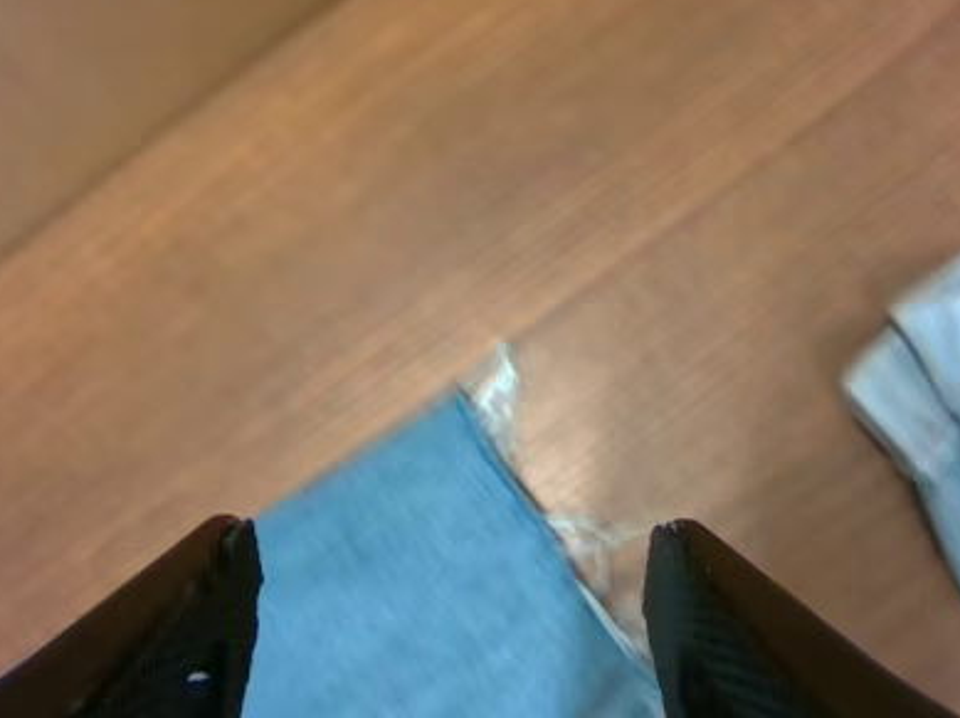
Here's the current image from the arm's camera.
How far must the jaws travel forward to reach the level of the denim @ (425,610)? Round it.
5 in
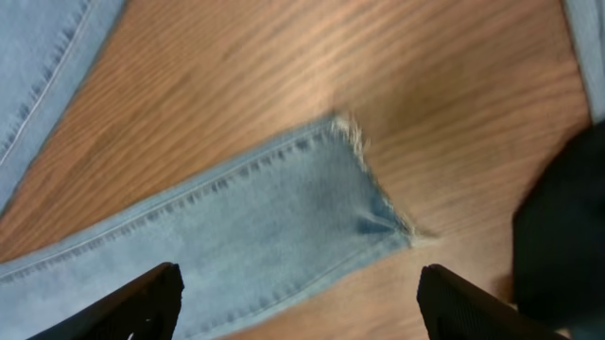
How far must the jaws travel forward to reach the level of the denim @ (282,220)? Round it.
6 in
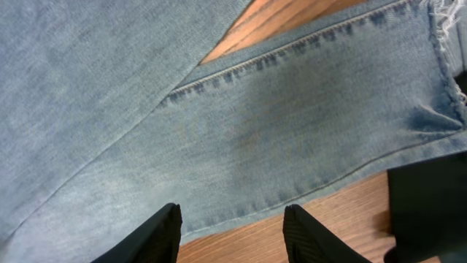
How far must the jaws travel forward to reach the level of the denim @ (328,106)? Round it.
5 in
